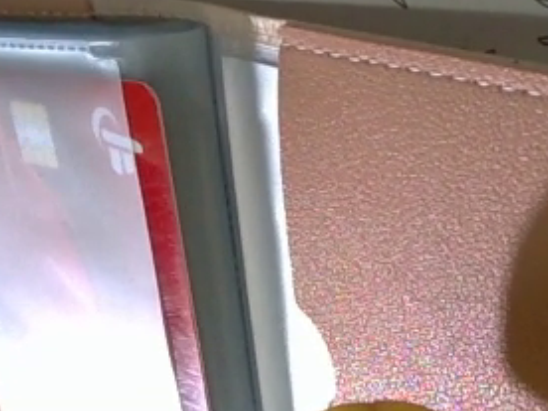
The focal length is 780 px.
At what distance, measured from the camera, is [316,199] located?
0.103 metres

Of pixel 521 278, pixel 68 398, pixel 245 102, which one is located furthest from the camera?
pixel 68 398

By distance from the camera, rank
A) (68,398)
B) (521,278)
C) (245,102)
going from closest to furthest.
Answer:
(521,278) → (245,102) → (68,398)

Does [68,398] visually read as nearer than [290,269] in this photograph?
No

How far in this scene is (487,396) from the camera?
0.098 meters

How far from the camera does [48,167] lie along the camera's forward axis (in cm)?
12.8

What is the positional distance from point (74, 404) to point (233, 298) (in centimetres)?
4.7

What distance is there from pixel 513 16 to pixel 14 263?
0.099m

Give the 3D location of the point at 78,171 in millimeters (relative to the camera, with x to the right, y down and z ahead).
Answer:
(-30, -5, 124)

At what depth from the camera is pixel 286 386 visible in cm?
13.1

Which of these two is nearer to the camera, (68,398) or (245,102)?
(245,102)

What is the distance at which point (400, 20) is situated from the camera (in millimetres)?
101

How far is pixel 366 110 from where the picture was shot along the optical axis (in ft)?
0.305

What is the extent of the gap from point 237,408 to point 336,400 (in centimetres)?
2.3

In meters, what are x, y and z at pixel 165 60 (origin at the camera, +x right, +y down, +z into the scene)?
(-0.015, -0.021, 0.111)

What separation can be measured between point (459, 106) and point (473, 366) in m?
0.034

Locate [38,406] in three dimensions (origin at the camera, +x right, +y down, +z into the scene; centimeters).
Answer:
(-4.7, 4.0, 16.5)

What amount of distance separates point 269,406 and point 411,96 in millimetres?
69

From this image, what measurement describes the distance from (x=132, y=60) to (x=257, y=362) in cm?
5.5

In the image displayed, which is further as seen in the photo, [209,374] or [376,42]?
[209,374]

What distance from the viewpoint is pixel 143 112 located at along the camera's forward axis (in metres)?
0.112

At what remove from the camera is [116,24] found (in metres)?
0.116

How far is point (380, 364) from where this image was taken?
0.109m
